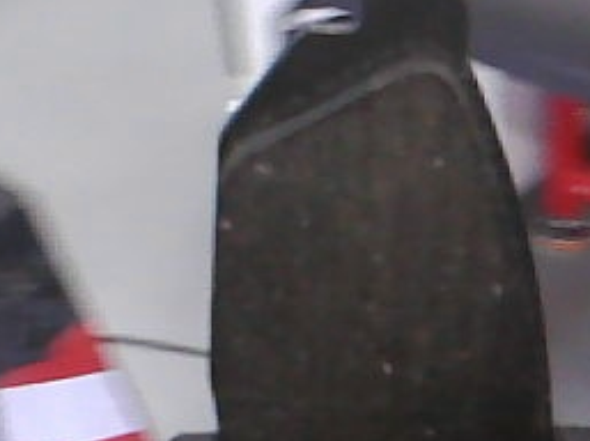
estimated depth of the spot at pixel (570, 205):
74.5 inches
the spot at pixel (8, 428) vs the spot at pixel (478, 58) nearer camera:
the spot at pixel (478, 58)
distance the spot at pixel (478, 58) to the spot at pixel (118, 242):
51.7 inches
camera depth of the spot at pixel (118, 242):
81.7 inches
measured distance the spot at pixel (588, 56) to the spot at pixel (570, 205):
45.9 inches
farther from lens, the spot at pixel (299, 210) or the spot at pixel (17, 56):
the spot at pixel (17, 56)
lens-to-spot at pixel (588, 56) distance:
30.0 inches
